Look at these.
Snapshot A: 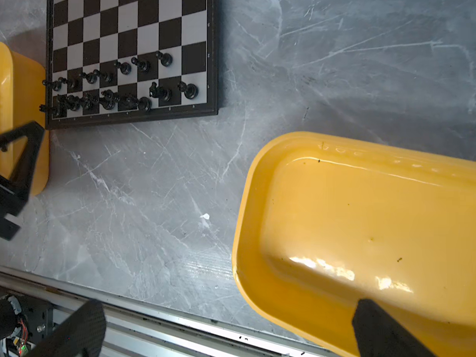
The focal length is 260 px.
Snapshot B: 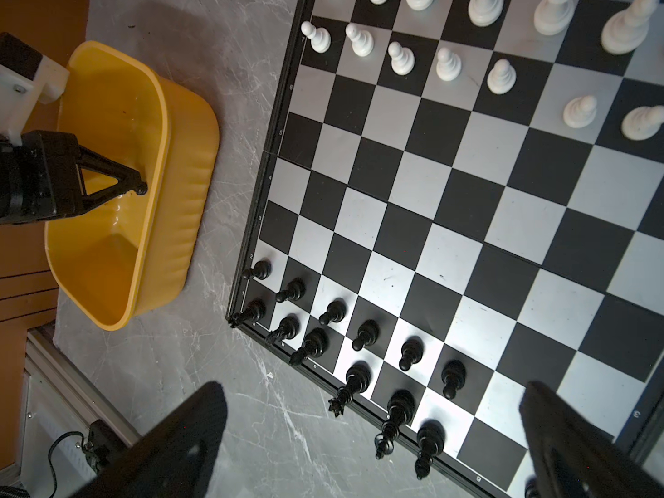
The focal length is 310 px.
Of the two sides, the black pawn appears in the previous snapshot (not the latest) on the left.
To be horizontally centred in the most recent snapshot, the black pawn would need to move left.
